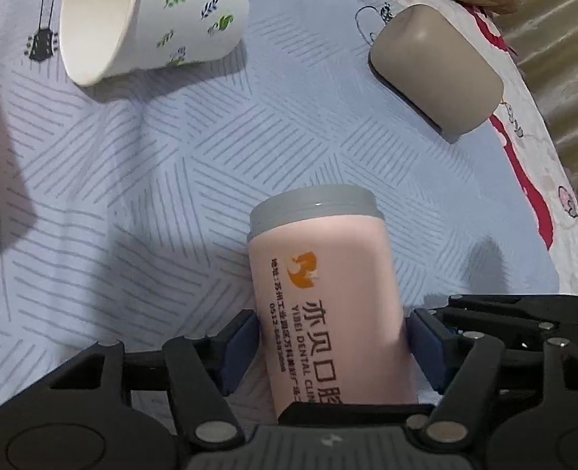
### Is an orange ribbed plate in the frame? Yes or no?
no

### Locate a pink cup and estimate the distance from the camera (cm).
(328,301), 14cm

